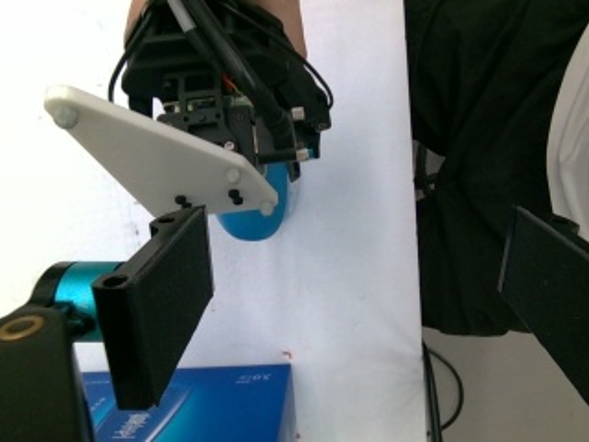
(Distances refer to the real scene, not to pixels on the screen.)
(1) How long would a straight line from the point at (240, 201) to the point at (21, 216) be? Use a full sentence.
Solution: As the crow flies, the point at (240, 201) to the point at (21, 216) is 384 millimetres.
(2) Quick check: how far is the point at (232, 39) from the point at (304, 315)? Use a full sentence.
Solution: The 3D distance between the point at (232, 39) and the point at (304, 315) comes to 324 millimetres.
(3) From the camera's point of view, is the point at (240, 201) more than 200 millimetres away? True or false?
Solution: False
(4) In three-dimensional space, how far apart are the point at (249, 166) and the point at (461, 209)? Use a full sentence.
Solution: The actual distance between the point at (249, 166) and the point at (461, 209) is close to 359 millimetres.
